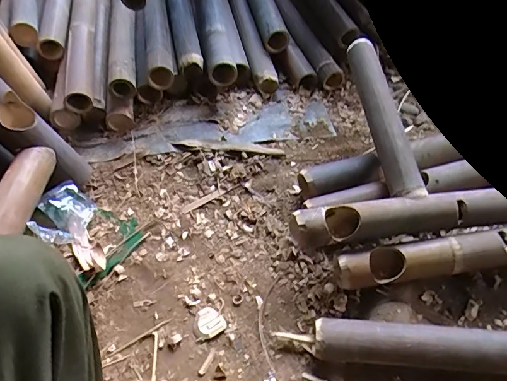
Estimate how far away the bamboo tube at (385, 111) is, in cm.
74.0
